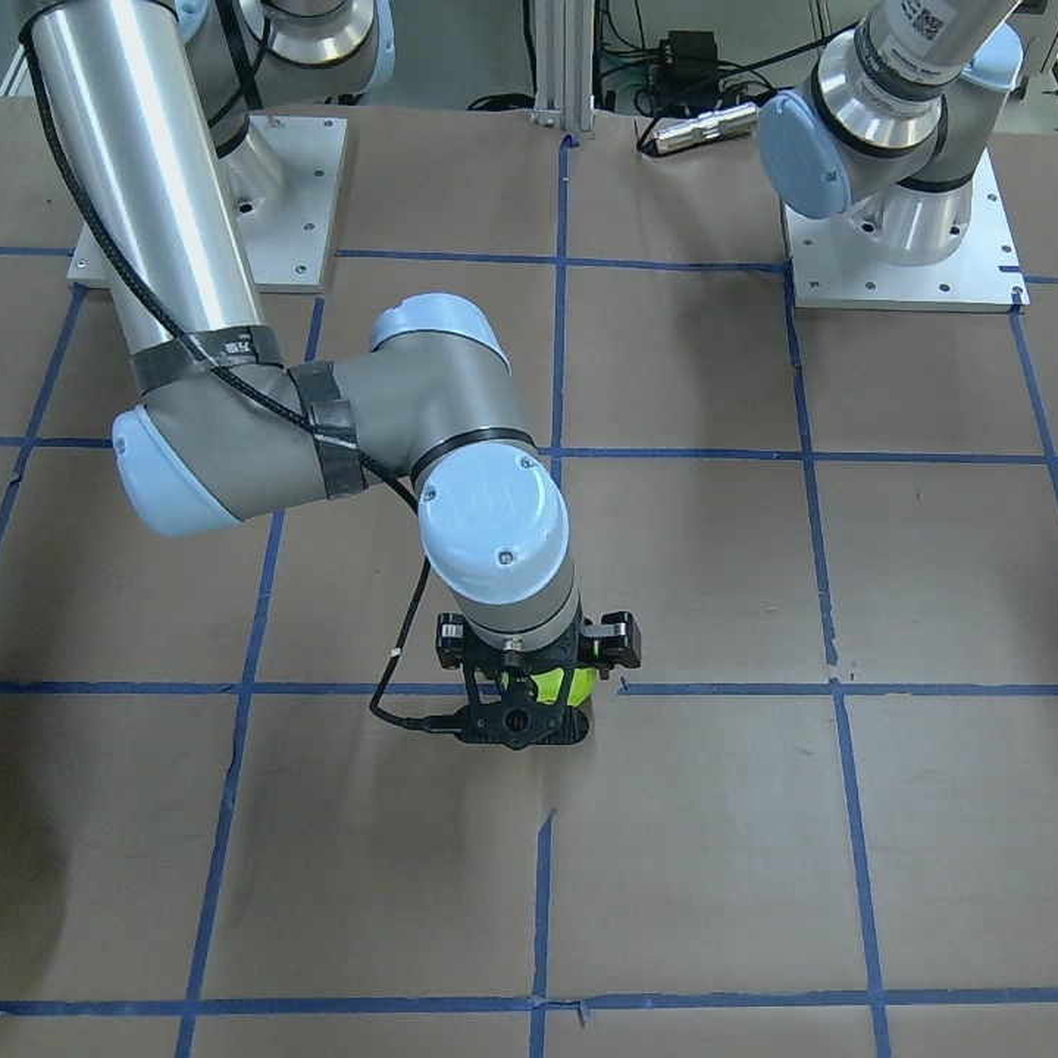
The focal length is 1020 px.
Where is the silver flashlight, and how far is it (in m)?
(704, 127), 1.182 m
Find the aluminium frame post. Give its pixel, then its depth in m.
(565, 31), 1.086 m
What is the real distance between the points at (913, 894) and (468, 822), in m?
0.348
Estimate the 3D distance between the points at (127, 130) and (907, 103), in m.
0.586
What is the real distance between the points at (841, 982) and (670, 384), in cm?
56.4
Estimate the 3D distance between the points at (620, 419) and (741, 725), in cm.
32.4
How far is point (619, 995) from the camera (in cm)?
74.1
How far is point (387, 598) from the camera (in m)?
0.891
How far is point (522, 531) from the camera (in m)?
0.524
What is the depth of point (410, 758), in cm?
81.9
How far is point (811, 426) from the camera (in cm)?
99.9
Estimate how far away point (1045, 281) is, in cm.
111.3
